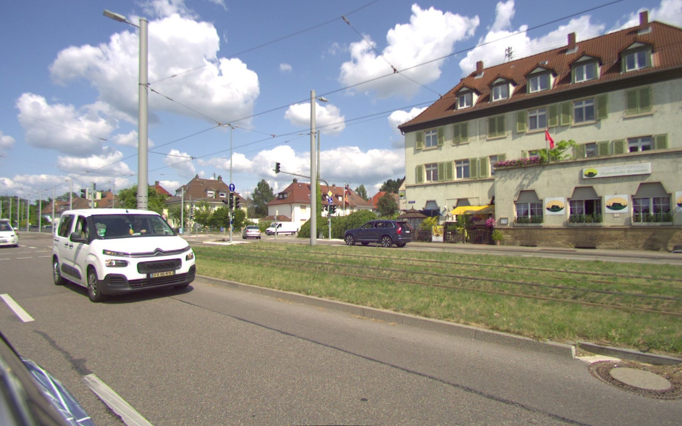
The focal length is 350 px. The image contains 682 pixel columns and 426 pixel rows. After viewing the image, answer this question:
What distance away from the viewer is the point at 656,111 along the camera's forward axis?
21.7m

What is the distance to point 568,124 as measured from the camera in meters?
24.6

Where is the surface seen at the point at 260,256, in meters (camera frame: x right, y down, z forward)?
(-2.95, 1.73, 14.00)

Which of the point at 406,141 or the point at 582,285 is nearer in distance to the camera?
the point at 582,285

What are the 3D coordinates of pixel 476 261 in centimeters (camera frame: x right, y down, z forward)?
(484, 167, 1214)

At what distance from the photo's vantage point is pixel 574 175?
20.6 meters

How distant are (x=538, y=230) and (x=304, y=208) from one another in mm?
57087

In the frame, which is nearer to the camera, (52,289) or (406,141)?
(52,289)

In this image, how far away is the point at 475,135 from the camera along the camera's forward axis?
28842mm

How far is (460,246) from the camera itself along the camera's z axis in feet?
73.4

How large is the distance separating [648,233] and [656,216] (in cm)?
95

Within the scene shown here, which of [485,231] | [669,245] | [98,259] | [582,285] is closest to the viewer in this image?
[98,259]

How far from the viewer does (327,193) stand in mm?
32226

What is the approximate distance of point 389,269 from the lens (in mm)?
10008

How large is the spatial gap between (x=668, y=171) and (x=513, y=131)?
407 inches

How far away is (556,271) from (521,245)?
1341 centimetres

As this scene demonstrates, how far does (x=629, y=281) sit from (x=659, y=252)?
1320cm

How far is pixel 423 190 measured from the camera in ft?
104

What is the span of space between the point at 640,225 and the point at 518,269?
1368 centimetres

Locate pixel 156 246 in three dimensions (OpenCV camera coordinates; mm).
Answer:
(-3699, 706, 7297)

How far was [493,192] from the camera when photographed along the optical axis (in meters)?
27.8

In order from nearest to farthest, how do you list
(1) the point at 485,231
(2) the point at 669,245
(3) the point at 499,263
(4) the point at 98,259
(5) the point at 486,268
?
(4) the point at 98,259
(5) the point at 486,268
(3) the point at 499,263
(2) the point at 669,245
(1) the point at 485,231

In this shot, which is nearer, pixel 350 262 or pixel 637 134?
pixel 350 262
